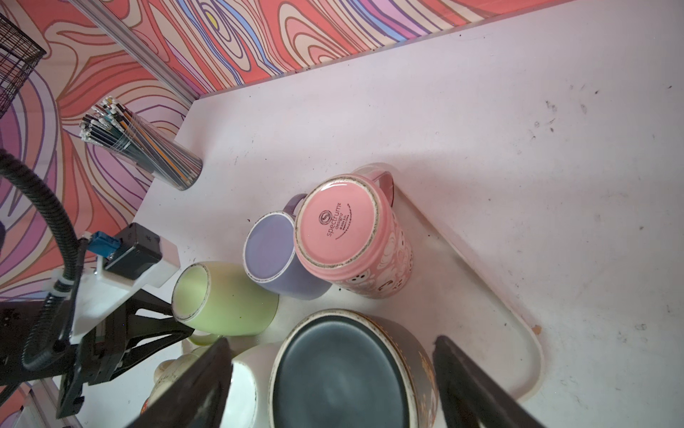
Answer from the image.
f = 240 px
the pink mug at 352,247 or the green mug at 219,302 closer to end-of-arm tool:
pink mug
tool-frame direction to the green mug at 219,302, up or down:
down
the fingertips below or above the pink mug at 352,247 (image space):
below
